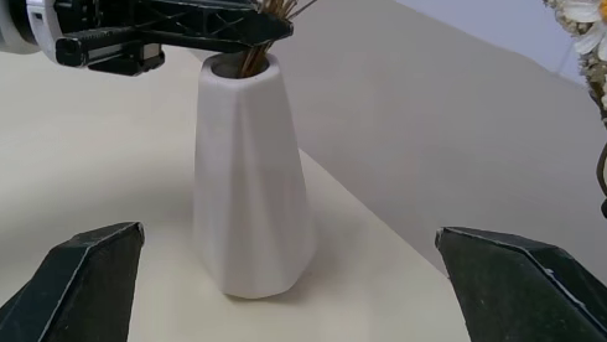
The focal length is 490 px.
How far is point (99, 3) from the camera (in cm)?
23.2
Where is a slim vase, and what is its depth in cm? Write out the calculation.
Position in the image: (248, 185)
Edge pixels: (195, 178), (304, 176)
Span in the image = √((304 - 195)² + (178 - 176)²) = 109 px
True span ≈ 6.4 cm
Depth = focal length × true span / span in the image = 490 × 6.4 / 109 = 28.8 cm
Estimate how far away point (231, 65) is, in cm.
25.3
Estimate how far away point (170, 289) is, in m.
0.330
